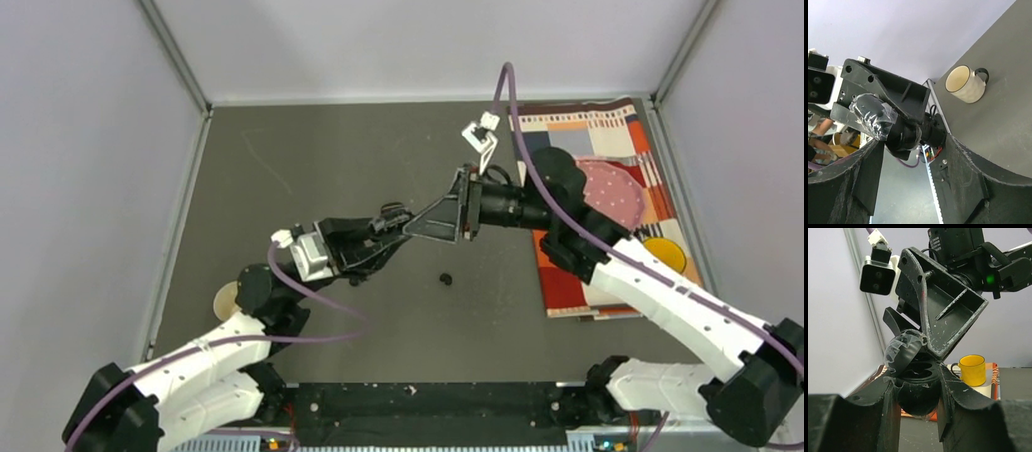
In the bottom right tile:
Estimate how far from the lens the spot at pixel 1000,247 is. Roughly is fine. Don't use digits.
Twenty-six inches.
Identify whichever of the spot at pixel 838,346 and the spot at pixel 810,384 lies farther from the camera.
The spot at pixel 838,346.
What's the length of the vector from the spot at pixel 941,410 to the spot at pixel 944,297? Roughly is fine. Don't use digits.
Four inches.
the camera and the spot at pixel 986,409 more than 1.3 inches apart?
Yes.
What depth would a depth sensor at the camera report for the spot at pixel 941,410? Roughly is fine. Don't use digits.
Four inches.
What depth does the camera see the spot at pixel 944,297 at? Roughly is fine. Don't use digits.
Seven inches.
